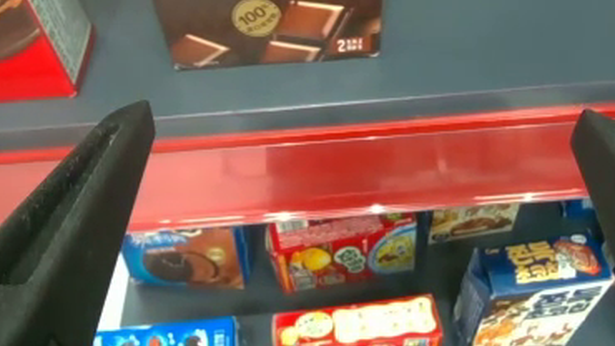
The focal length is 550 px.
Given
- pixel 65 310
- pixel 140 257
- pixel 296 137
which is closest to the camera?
pixel 65 310

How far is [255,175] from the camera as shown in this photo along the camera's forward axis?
0.191 meters

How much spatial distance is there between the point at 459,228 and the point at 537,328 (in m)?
0.124

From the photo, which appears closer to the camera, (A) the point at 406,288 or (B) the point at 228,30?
(B) the point at 228,30

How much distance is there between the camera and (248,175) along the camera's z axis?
0.626 feet

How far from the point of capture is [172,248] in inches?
18.87

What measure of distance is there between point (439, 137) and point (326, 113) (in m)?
0.040

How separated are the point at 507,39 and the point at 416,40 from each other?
3.5 cm

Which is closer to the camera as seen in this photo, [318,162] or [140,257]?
[318,162]

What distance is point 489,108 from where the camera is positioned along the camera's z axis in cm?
19.1

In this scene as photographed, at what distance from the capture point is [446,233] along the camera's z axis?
52.1 cm

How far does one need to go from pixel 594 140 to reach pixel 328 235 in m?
0.353

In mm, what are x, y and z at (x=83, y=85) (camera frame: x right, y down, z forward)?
(-83, -33, 204)

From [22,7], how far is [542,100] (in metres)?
0.176

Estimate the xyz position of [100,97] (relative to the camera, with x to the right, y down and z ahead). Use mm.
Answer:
(-75, -28, 200)

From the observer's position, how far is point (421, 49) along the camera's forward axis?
8.02 inches

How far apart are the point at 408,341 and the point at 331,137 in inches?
11.04

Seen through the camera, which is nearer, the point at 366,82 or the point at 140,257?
the point at 366,82

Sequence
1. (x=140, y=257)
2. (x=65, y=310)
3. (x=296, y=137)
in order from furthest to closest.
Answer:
(x=140, y=257) > (x=296, y=137) > (x=65, y=310)

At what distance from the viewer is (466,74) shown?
7.65 inches

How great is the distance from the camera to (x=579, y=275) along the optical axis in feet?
1.225

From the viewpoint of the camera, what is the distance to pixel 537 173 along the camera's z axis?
193mm

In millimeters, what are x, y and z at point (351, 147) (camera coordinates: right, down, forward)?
(15, -9, 187)
